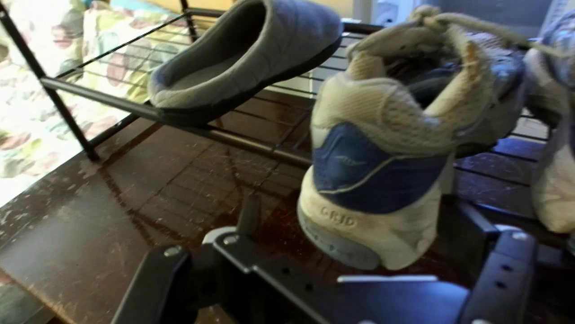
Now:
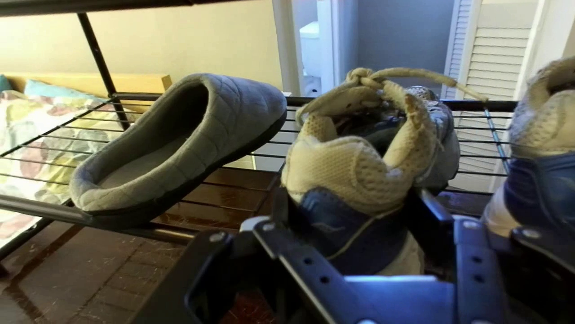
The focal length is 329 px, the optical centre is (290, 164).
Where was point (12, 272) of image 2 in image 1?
[103, 157]
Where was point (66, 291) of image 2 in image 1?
[143, 177]
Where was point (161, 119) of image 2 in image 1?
[223, 34]
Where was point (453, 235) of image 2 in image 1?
on the gripper
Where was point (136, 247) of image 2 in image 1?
[197, 152]
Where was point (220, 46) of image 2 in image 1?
out of view
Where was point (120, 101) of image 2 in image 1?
[192, 17]
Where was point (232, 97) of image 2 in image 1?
[287, 18]
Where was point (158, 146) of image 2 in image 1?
[219, 60]
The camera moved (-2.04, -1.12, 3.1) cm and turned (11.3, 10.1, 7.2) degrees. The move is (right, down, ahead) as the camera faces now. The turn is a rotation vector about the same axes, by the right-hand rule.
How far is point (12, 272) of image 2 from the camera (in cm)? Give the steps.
Same point in image 1: (103, 157)
Lens distortion: small
Corrected for the turn = (103, 157) rotated by (-11.3, -10.1, -7.2) degrees = (16, 257)
Disparity in y = 257 - 272 = -15 px
Pixels from centre = 257 - 164 = 93 px
Depth = (focal length * move down - pixels from centre * move ahead) / disparity = (329 * (-1.12) - 93 * 3.1) / (-15) = (-368.48 - 288.3) / (-15) = -656.78 / (-15) = 43.8 cm
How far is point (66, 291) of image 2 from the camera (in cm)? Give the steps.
Same point in image 1: (143, 177)
Lens distortion: small
Corrected for the turn = (143, 177) rotated by (-11.3, -10.1, -7.2) degrees = (67, 274)
Disparity in y = 274 - 291 = -17 px
Pixels from centre = 274 - 164 = 110 px
Depth = (focal length * move down - pixels from centre * move ahead) / disparity = (329 * (-1.12) - 110 * 3.1) / (-17) = (-368.48 - 341) / (-17) = -709.48 / (-17) = 41.7 cm
